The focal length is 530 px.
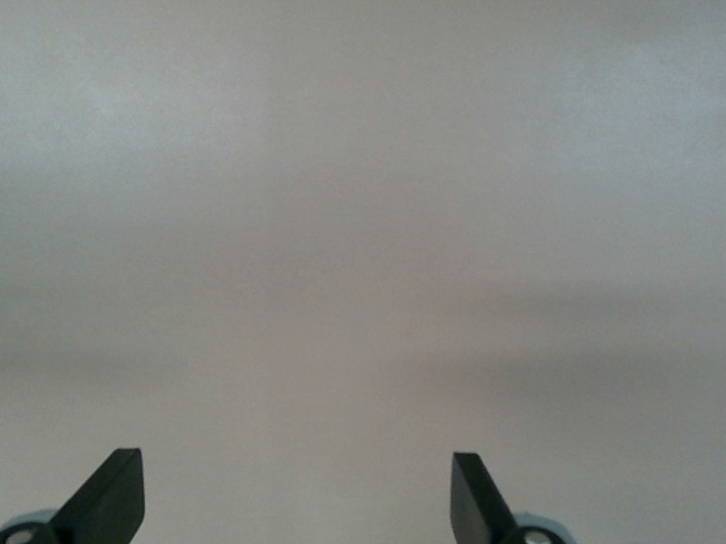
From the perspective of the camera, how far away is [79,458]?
567 mm

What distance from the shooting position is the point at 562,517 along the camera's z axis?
0.591m

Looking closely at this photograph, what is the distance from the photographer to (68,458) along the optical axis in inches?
22.32

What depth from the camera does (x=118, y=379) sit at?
1.821ft

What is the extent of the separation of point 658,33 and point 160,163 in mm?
505

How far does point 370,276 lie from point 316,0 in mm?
275

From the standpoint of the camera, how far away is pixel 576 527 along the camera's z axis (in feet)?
1.946

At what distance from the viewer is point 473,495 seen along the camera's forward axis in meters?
0.124

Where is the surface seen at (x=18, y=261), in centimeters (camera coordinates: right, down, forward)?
(-36.5, -1.1, 53.3)

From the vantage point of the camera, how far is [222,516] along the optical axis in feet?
1.905

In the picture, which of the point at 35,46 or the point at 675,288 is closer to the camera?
the point at 35,46

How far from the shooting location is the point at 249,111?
0.517m

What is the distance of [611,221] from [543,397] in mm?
197

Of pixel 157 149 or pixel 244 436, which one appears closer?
pixel 157 149

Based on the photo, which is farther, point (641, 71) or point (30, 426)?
point (30, 426)

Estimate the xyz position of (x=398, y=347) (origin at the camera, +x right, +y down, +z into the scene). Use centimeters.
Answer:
(3.7, 8.0, 55.8)

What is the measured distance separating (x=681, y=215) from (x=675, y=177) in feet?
0.129

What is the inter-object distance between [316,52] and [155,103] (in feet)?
0.552

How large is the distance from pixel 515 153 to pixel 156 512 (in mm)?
552

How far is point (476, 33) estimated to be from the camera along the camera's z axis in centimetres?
51.1

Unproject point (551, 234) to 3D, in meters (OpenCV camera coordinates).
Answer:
(0.192, -0.038, 0.544)
